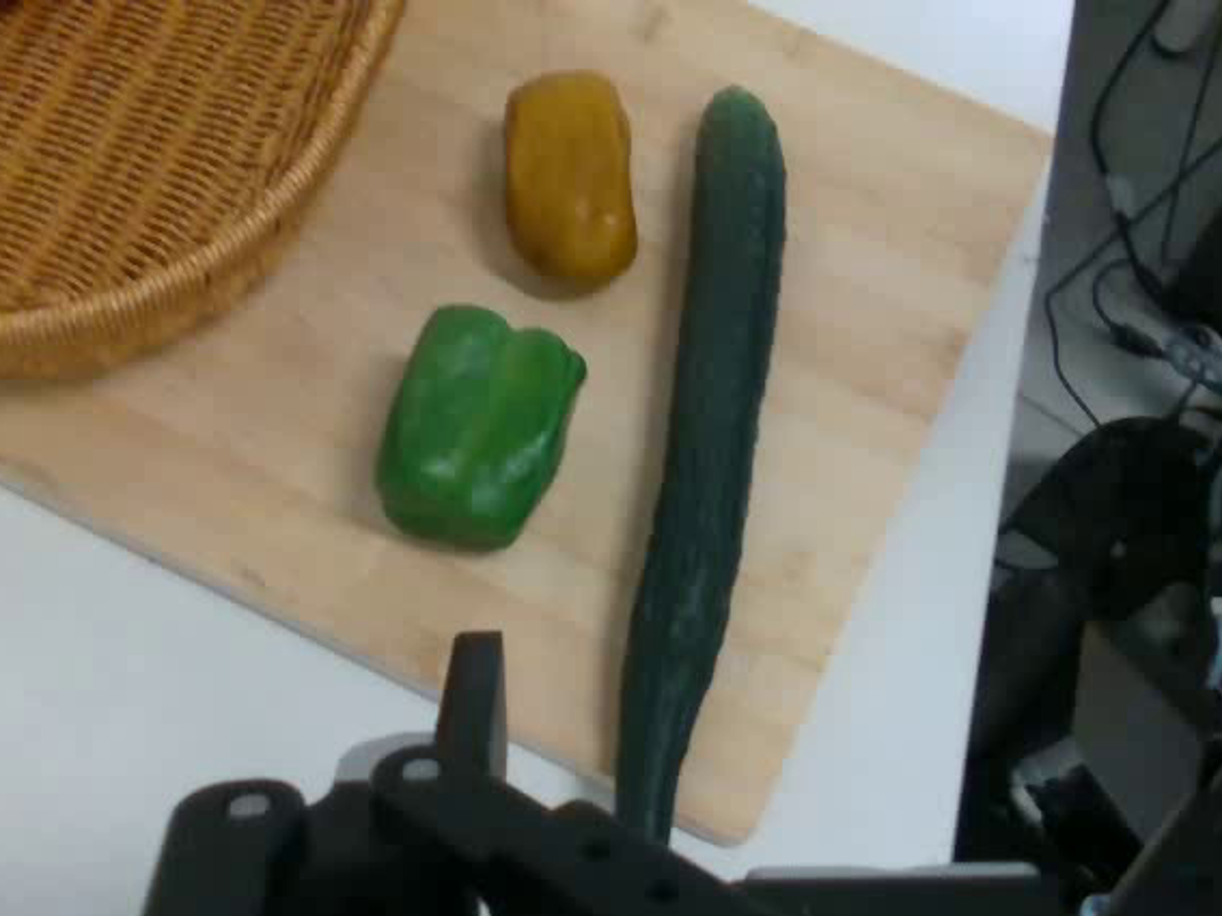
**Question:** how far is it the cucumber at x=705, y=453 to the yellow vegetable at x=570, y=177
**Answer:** 12.2 cm

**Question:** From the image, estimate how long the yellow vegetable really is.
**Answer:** 8.9 cm

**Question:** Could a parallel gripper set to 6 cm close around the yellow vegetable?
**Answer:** Yes

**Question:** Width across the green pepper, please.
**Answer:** 6.4 cm

